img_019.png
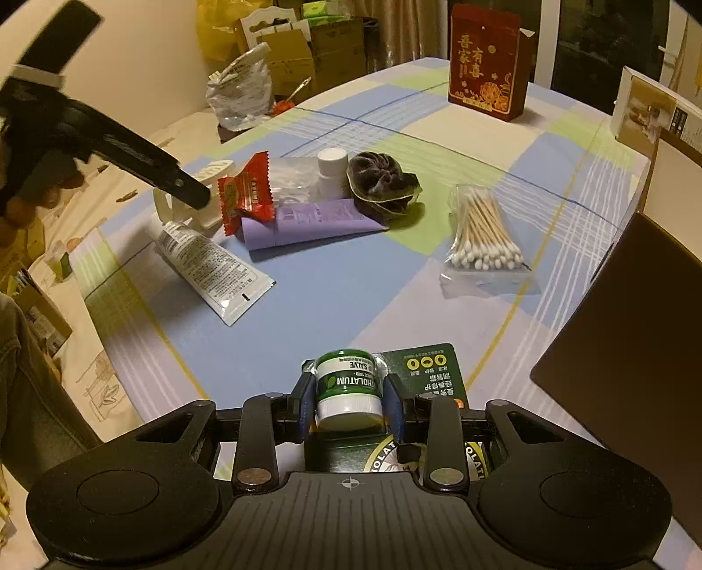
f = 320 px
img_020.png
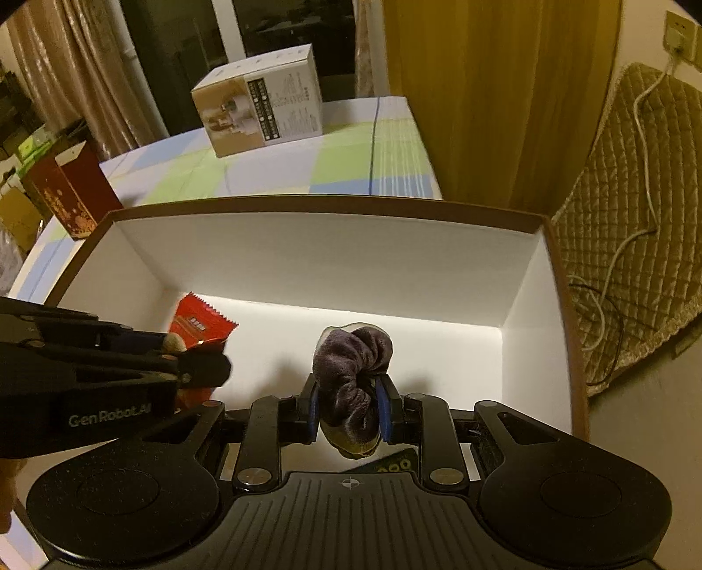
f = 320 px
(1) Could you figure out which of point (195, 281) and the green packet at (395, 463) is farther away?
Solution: point (195, 281)
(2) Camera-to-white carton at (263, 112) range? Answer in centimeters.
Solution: 42.0
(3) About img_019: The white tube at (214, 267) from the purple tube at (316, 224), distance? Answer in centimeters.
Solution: 8.2
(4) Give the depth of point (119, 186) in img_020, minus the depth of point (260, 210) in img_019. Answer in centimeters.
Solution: 27.7
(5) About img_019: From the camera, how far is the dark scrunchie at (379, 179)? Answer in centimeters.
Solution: 23.2
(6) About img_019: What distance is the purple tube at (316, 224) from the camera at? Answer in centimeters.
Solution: 23.8
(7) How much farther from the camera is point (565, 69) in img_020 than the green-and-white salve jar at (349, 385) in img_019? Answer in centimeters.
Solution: 30.3
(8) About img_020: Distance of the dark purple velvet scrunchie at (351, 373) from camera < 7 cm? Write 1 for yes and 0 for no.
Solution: 0
